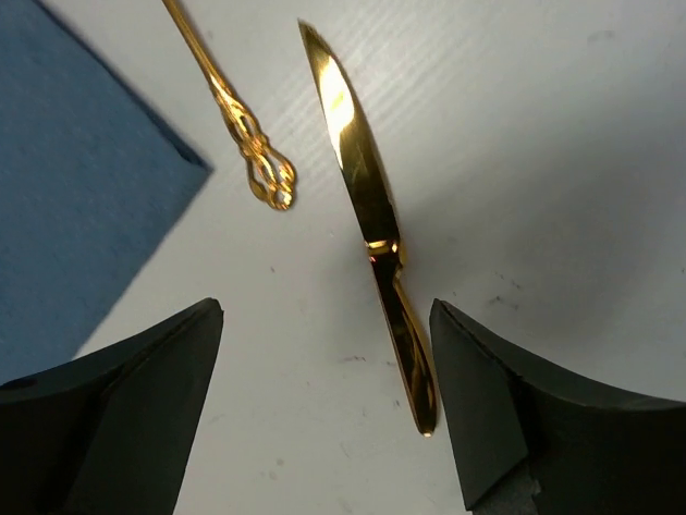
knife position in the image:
(365,171)
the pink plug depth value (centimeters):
No pink plug in view
